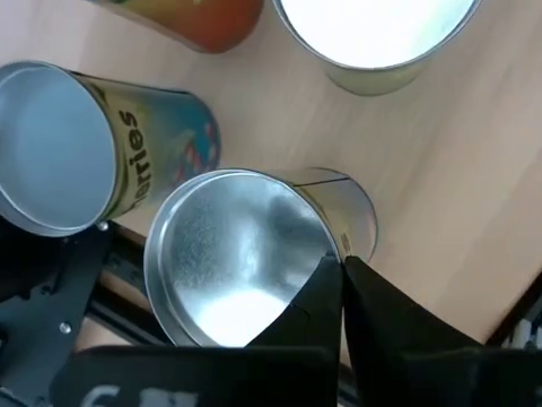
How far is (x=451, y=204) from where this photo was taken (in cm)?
24.3

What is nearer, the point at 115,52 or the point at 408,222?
the point at 408,222

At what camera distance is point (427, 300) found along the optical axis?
262mm

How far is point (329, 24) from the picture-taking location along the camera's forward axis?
4.38 inches

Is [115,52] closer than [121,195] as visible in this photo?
No

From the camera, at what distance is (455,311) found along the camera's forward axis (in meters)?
0.257

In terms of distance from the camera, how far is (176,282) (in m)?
0.144

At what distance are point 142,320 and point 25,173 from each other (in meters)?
0.201

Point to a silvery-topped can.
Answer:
(236, 266)

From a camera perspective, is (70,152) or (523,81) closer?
(70,152)

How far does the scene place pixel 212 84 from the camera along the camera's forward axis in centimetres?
25.5

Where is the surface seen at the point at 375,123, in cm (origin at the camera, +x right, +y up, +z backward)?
(7.1, 5.4, -24.1)

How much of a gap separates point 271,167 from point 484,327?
7.68 inches

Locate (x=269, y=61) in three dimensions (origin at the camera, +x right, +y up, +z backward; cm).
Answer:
(-0.1, 9.4, -24.3)

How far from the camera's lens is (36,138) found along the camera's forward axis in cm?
14.9

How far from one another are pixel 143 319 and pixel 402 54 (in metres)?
0.296

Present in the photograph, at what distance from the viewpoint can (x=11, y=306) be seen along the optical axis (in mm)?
324

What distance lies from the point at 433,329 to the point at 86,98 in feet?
0.446
